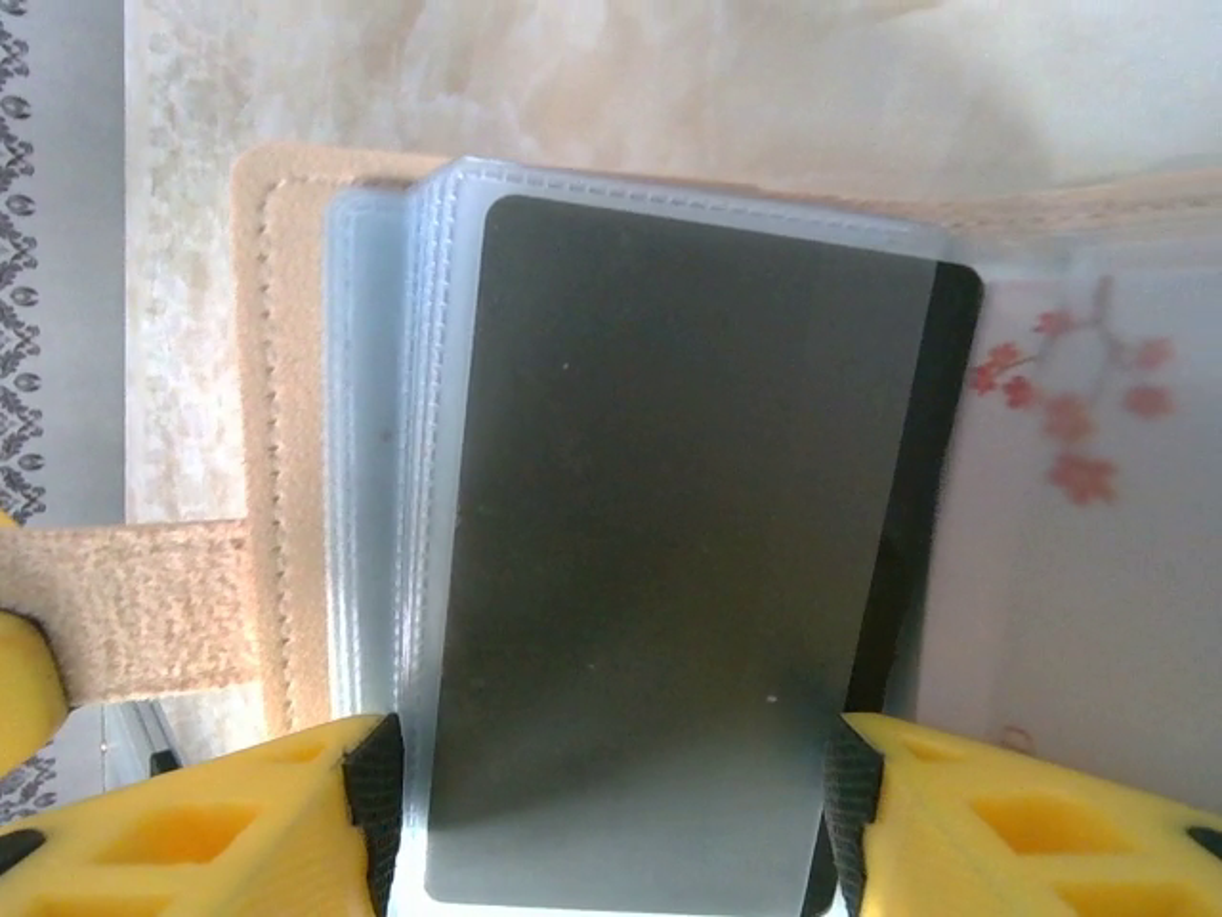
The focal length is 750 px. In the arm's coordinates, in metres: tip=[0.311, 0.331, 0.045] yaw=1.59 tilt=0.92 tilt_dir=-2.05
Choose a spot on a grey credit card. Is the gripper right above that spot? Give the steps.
Grey credit card: at (650, 554)
Where the gripper would land: (616, 750)
Offset right in the picture: about 0.005 m
Offset up in the picture: about 0.025 m
Picture right, in the arm's axes = (cos(yaw), sin(yaw)) = (cos(1.59), sin(1.59)) = (-0.019, 1.000)
Picture up, in the arm's axes = (-sin(yaw), cos(yaw)) = (-1.000, -0.019)
Move = offset right * picture right + offset up * picture up = 0.005 * (-0.019, 1.000) + 0.025 * (-1.000, -0.019) = (-0.025, 0.005) m
Target = tip + move = (0.311, 0.331) + (-0.025, 0.005) = (0.286, 0.336) m
Length of the move = sqrt((-0.025)^2 + 0.005^2) = 0.025 m
Lined up (within 0.02 m)? 0.025 >= 0.02, so no
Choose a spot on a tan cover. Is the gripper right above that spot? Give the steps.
Tan cover: at (277, 383)
Where the gripper would land: (616, 750)
Offset right in the picture: about -0.018 m
Offset up in the picture: about 0.044 m
Picture right, in the arm's axes = (cos(yaw), sin(yaw)) = (cos(1.59), sin(1.59)) = (-0.019, 1.000)
Picture up, in the arm's axes = (-sin(yaw), cos(yaw)) = (-1.000, -0.019)
Move = offset right * picture right + offset up * picture up = -0.018 * (-0.019, 1.000) + 0.044 * (-1.000, -0.019) = (-0.044, -0.019) m
Target = tip + move = (0.311, 0.331) + (-0.044, -0.019) = (0.267, 0.312) m
Length of the move = sqrt((-0.044)^2 + (-0.019)^2) = 0.048 m
Lined up (within 0.02 m)? 0.048 >= 0.02, so no
